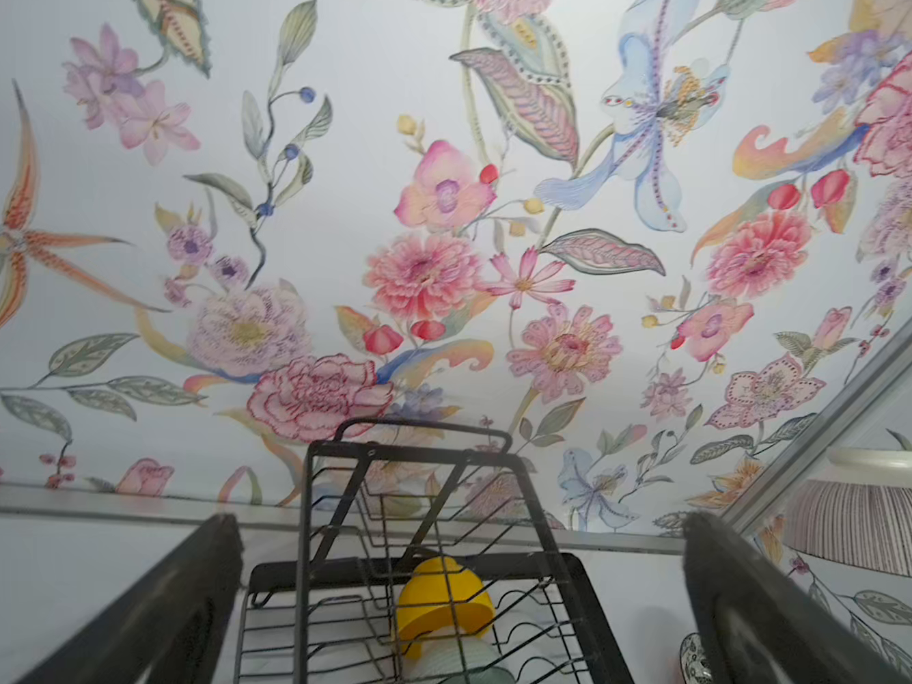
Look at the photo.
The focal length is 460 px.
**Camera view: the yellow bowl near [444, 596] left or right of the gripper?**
left

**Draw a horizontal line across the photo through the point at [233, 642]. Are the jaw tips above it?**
yes

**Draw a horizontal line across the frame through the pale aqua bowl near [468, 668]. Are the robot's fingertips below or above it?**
above

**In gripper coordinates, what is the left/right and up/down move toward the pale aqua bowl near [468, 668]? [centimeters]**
right by 0.7cm, then down by 38.5cm

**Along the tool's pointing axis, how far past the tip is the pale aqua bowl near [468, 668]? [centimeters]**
about 16.1cm

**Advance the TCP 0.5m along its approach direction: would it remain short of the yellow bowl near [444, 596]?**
no

